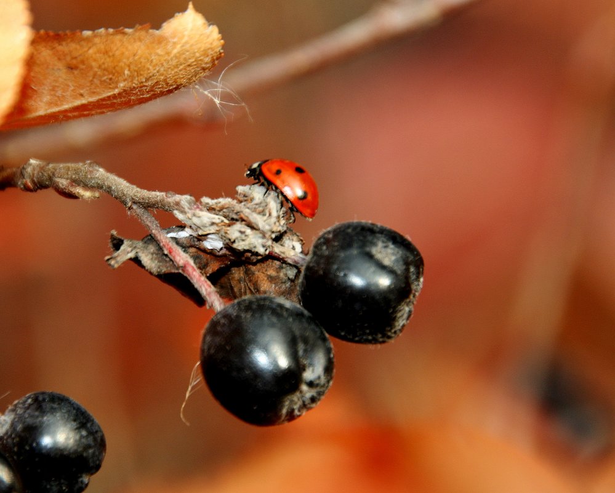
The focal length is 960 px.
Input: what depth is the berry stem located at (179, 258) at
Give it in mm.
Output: 72
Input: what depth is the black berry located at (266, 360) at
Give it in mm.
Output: 68
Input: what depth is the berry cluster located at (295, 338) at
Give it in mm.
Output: 69
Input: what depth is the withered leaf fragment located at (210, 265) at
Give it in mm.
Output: 77
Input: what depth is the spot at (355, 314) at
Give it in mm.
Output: 70
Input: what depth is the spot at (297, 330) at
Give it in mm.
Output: 69
